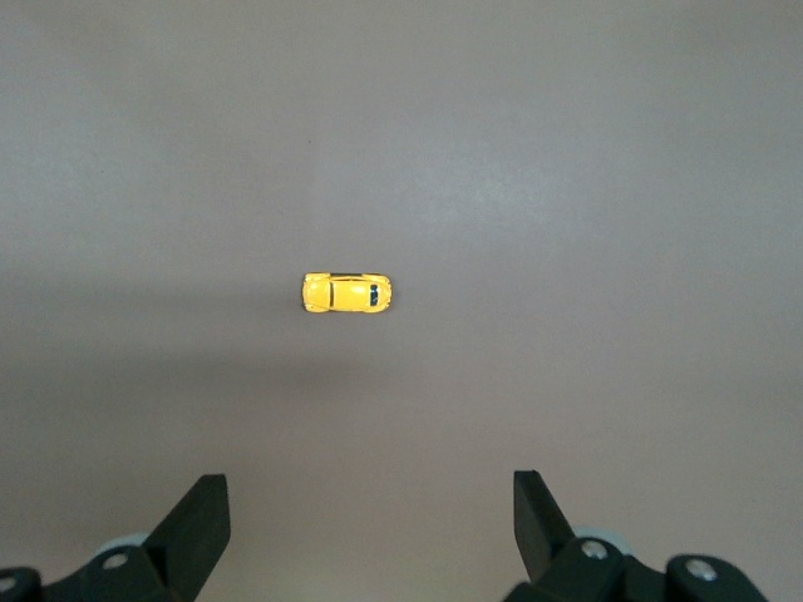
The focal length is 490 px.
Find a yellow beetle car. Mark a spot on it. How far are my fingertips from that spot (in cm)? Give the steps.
Where the fingertips would meet: at (372, 479), depth ≈ 16.4 cm
Yellow beetle car: at (328, 291), depth ≈ 56.0 cm
Ahead = object depth - fingertip depth = 56.0 - 16.4 = 39.6 cm
Right of the fingertips ≈ -7.7 cm
Down from the fingertips ≈ -7.3 cm
Total distance = √(ahead² + right² + down²) = √(39.6² + (-7.7)² + (-7.3)²) = 41.0 cm
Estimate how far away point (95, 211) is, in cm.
57.1
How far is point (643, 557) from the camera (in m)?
0.662
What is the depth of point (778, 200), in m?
0.599
